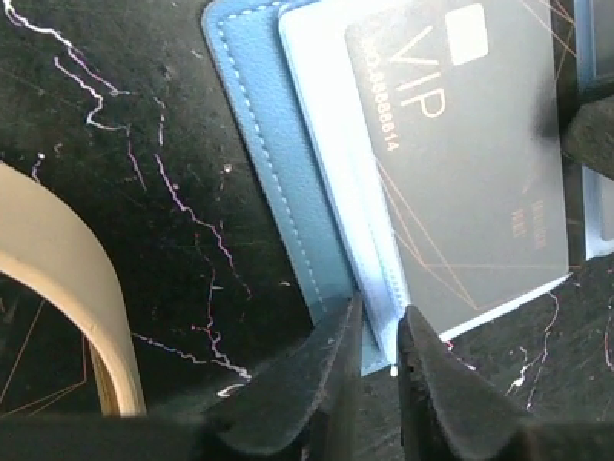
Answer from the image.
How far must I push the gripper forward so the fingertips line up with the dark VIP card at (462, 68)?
Looks like 3.2 centimetres.
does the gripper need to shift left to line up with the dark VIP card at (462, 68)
no
